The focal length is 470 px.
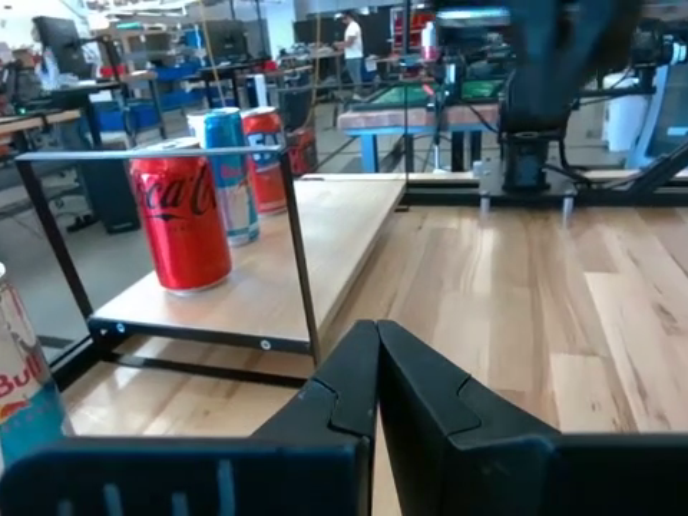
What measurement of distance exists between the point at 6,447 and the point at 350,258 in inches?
11.41

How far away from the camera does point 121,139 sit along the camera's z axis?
416.7cm

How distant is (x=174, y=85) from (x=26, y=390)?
5.015 metres

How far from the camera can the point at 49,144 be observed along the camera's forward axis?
3.340 meters

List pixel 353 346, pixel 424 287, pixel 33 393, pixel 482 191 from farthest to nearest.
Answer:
pixel 482 191
pixel 424 287
pixel 33 393
pixel 353 346

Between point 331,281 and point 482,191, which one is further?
point 482,191

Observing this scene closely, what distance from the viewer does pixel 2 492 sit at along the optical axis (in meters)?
0.036

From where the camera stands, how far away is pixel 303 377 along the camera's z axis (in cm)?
35.3

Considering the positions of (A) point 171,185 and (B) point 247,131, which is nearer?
(A) point 171,185

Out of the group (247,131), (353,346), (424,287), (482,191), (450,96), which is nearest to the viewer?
(353,346)

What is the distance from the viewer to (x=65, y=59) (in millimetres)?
3400

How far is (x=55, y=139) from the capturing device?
334.6 centimetres

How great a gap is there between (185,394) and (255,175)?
0.280 m

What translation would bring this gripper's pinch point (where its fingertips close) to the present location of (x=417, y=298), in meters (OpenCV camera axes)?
(0.063, 0.019, 0.340)

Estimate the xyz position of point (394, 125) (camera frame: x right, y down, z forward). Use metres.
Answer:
(0.191, -0.499, 1.755)

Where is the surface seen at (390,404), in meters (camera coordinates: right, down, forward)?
(0.009, 0.027, 0.086)

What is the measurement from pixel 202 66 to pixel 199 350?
4.629 metres

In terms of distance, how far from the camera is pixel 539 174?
0.646 metres

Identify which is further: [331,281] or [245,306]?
[331,281]

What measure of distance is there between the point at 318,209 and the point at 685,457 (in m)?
0.557

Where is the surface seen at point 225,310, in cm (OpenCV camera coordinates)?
(-9.4, 4.2, 36.7)

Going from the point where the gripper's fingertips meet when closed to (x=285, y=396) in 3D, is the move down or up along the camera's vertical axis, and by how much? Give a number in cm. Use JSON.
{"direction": "down", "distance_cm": 8.1}

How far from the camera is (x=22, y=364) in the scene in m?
0.250

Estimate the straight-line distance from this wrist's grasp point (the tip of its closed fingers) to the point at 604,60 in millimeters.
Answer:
265

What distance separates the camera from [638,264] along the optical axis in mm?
474

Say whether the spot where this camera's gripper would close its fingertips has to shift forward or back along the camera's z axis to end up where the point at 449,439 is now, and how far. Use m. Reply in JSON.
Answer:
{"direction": "back", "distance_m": 0.052}

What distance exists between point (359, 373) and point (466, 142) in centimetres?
201.2
